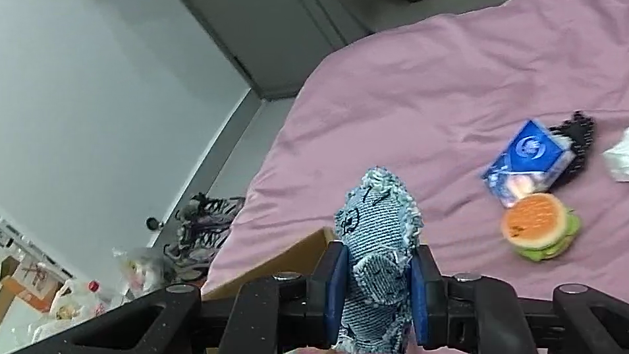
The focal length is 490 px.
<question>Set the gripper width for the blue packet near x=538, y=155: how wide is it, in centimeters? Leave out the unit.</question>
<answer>8</answer>
